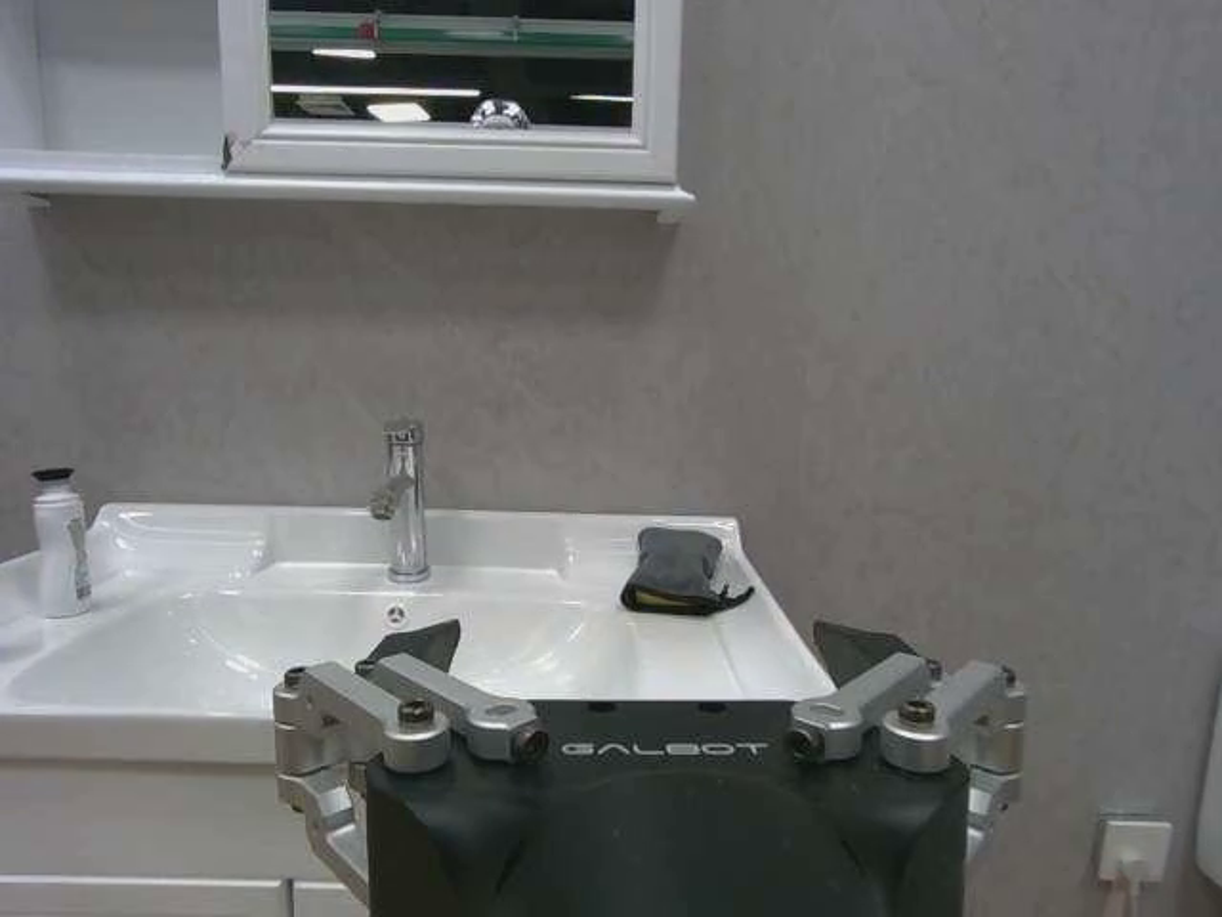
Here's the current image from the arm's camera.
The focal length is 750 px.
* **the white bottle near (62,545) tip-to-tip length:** 14.8 cm.
